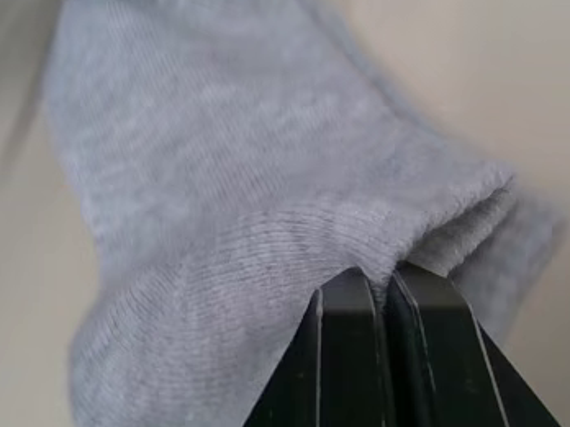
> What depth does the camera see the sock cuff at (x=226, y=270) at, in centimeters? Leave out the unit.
11.3
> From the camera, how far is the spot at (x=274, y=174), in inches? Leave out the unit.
5.5
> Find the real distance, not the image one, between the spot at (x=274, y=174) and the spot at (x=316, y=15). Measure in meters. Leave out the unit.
0.061
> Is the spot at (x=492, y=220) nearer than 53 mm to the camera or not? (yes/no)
No
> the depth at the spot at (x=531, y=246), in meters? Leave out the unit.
0.113
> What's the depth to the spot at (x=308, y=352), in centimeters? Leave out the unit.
6.8
